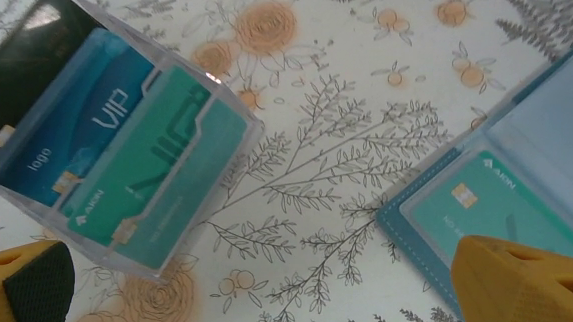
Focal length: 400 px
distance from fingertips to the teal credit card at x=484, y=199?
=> 15.3 cm
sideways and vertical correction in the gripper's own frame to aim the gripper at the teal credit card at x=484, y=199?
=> 11.3 cm right; 5.1 cm down
